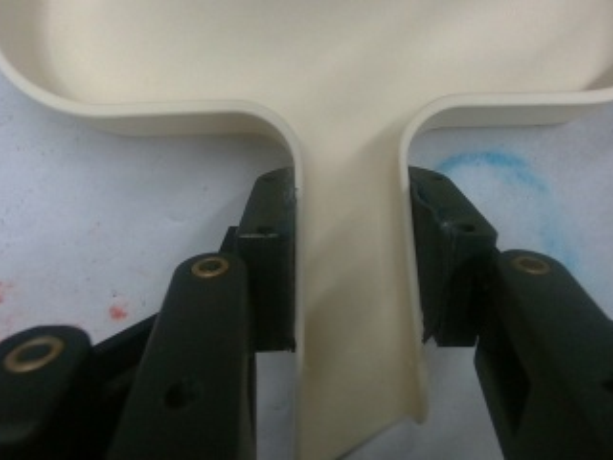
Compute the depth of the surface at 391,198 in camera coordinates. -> Looks like 10.1 centimeters.
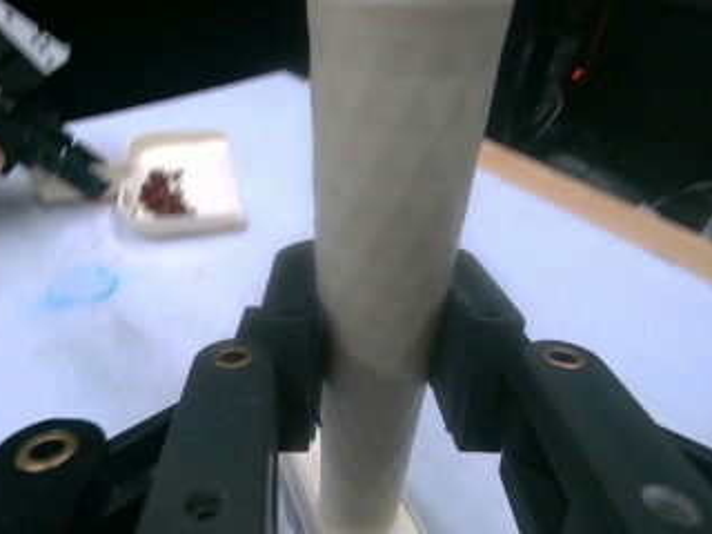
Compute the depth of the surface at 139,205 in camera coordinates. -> Looks like 43.0 centimeters.
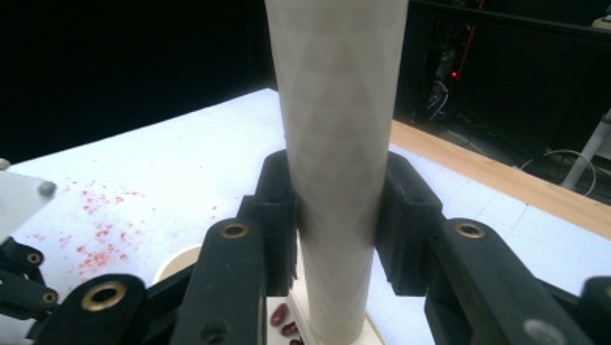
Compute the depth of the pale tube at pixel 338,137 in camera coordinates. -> Looks like 7.0 centimeters.
